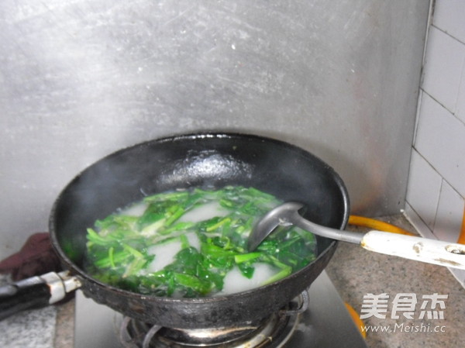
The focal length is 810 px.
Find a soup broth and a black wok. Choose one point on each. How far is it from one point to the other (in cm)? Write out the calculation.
Soup broth: at (194, 245), depth ≈ 86.4 cm
Black wok: at (198, 172), depth ≈ 95.1 cm
Gap across the image ≈ 7.8 cm
Depth gap = 95.1 − 86.4 = 8.7 cm
Total distance = √(gap across the image² + depth gap²) = √(7.8² + 8.7²) = 11.7 cm
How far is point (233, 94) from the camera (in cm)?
95.8
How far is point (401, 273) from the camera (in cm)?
99.8
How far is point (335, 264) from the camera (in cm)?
102.3
